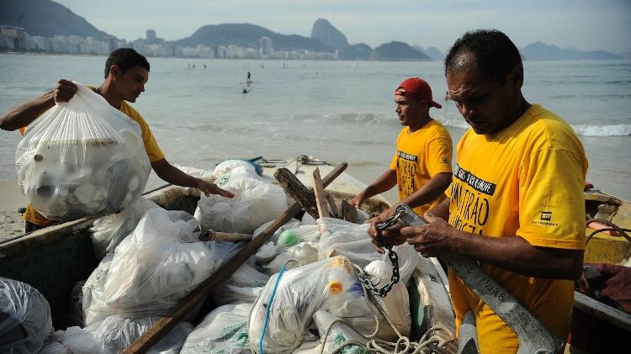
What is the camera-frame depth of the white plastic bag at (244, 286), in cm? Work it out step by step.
Opposite edges: (218, 305), (256, 268)
True span across the line of sight ≈ 34.0 cm
Span in the image = √((256 - 218)² + (305 - 268)²) = 53 px
Focal length ≈ 430 px
Distance from the camera = focal length · true span / span in the image = 430 · 34.0 / 53 = 275.8 cm
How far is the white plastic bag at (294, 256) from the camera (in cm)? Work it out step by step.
Opposite edges: (263, 266), (318, 250)
True span across the line of sight ≈ 36.4 cm
Span in the image = √((318 - 263)² + (266 - 250)²) = 57 px
Distance from the camera = focal length · true span / span in the image = 430 · 36.4 / 57 = 274.6 cm
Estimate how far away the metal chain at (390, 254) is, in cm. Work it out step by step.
Opposite edges: (401, 206), (368, 290)
True span across the line of sight ≈ 36.9 cm
Span in the image = √((401 - 368)² + (290 - 206)²) = 90 px
Distance from the camera = focal length · true span / span in the image = 430 · 36.9 / 90 = 176.3 cm
